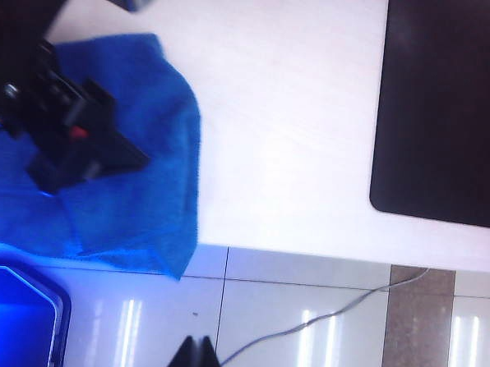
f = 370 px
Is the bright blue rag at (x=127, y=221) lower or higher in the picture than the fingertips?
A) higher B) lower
A
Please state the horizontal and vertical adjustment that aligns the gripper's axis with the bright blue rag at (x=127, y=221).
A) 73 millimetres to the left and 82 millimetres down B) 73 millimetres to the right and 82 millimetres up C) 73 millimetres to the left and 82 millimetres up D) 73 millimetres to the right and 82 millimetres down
A
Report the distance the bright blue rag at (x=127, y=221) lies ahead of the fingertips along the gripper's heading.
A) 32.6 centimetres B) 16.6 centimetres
B
